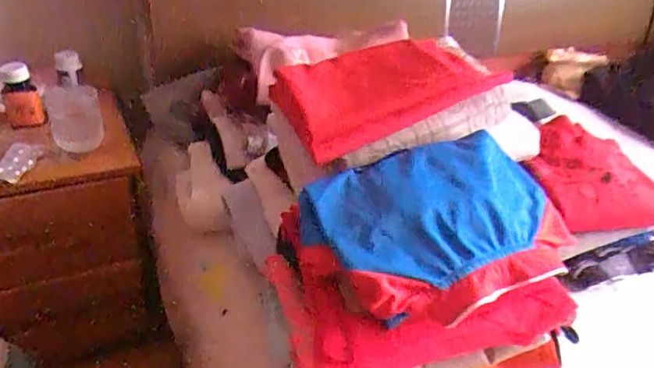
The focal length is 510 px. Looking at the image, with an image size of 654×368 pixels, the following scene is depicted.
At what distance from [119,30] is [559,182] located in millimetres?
824

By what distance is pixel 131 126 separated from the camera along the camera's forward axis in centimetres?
100.0

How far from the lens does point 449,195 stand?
0.504 metres

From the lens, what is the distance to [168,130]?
0.907 metres

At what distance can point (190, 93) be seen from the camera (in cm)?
92.2

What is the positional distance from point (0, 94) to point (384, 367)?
0.800m

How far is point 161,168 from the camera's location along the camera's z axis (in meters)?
0.888

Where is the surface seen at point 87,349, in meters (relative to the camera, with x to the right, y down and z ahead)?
(-0.384, 0.265, 0.814)

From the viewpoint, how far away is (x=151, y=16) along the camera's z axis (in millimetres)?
972

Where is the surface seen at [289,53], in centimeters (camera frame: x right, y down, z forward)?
(-6.8, -23.5, 91.3)

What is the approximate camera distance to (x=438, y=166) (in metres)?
0.529

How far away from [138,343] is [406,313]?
0.520 metres

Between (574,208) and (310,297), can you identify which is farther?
(574,208)

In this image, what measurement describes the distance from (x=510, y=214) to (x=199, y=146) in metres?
0.542

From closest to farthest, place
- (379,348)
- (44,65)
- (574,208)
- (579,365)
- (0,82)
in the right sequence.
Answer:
(379,348) → (579,365) → (574,208) → (0,82) → (44,65)

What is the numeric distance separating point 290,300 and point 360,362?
107mm

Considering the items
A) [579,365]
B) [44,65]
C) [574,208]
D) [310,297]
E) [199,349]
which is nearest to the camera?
[310,297]

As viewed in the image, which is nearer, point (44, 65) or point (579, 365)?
point (579, 365)

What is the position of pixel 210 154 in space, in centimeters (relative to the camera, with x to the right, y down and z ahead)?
(-19.7, -4.9, 86.0)

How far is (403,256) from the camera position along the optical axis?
0.483 meters

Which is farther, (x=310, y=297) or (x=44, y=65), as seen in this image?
(x=44, y=65)

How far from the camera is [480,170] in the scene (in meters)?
0.537

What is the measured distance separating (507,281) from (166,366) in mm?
556
